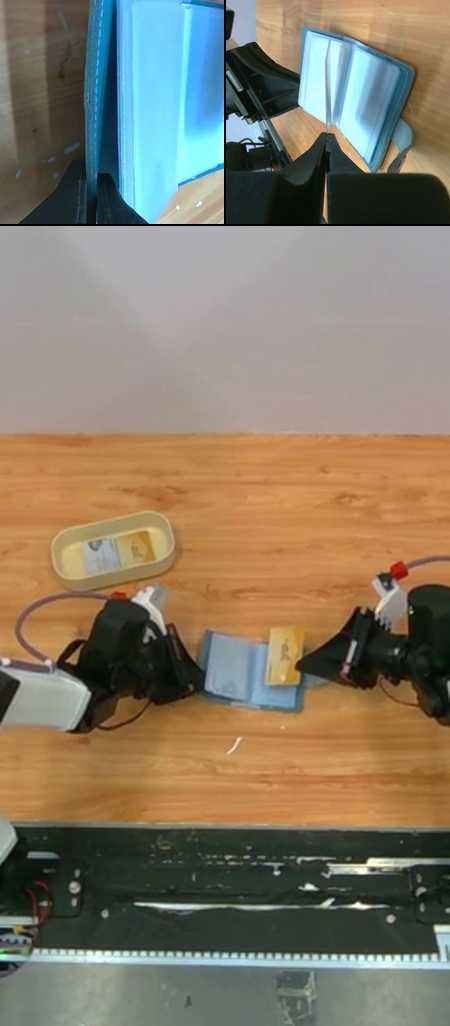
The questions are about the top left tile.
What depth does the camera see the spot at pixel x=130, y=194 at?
12.7 cm
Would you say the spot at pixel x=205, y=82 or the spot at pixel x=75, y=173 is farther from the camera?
the spot at pixel x=205, y=82
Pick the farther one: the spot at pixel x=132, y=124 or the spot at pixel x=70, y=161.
the spot at pixel x=70, y=161
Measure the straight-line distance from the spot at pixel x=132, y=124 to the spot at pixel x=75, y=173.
3.2 cm
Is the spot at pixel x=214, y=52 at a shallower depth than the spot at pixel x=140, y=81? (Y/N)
N
